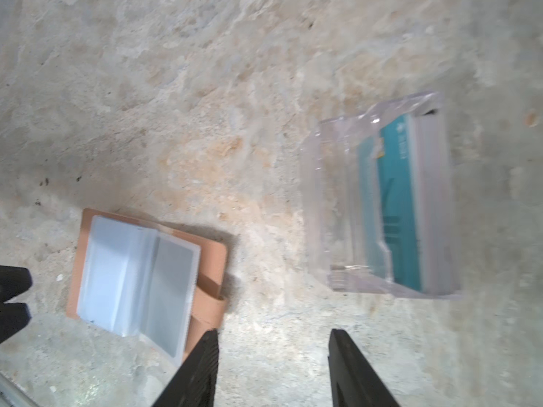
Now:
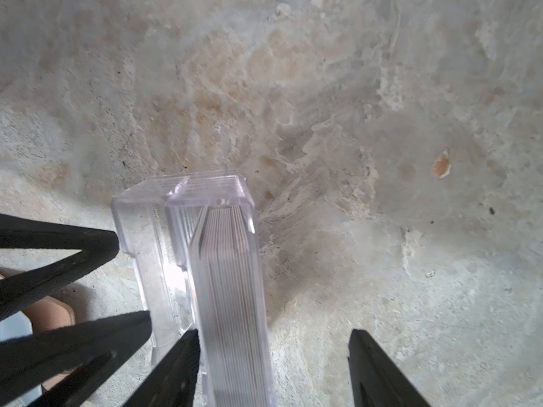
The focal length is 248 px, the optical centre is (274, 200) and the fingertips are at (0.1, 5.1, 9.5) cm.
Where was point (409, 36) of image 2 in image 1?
[492, 44]
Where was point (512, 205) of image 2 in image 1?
out of view
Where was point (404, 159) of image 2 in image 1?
[501, 116]
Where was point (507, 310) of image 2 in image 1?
out of view
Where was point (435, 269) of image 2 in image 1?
[541, 197]
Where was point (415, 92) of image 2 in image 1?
[502, 74]
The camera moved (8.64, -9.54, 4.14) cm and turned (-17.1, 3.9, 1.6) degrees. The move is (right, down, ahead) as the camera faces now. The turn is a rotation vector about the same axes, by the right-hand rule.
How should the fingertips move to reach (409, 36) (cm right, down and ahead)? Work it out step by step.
Same point in image 1: (492, 44)
Lens distortion: small, but non-square pixels can throw off triangulation
Estimated depth ≈ 11.4 cm
Right of the camera ≈ 6.2 cm
Down from the camera ≈ -7.1 cm
Offset = (right, down, depth) − fingertips = (6.2, -7.1, 11.4) − (0.1, 5.1, 9.5) = (6.1, -12.2, 1.9) cm
Between the fingers? no
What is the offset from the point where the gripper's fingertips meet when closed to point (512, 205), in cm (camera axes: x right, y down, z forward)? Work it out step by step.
Same point in image 1: out of view, so can't triangulate
Estimated depth ≈ 12.3 cm
Right of the camera = (x − centre x) × depth / focal length = (512 − 274) × 12.3 / 248 = 11.8 cm
Down from the camera = (y − centre y) × depth / focal length = (205 − 200) × 12.3 / 248 = 0.2 cm
Offset = (right, down, depth) − fingertips = (11.8, 0.2, 12.3) − (0.1, 5.1, 9.5) = (11.7, -4.9, 2.8) cm
Between the fingers? no
